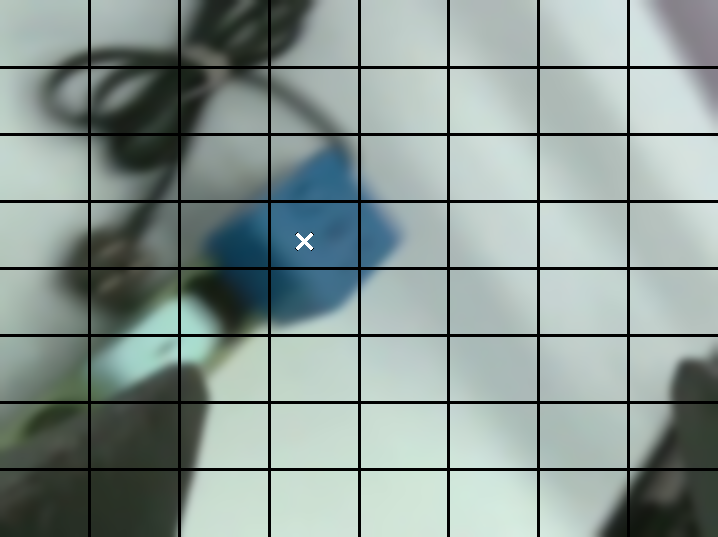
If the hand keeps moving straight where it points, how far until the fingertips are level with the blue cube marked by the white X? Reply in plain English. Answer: 16.6 cm more.
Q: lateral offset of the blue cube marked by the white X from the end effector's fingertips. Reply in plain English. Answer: Probably 6.1 cm left.
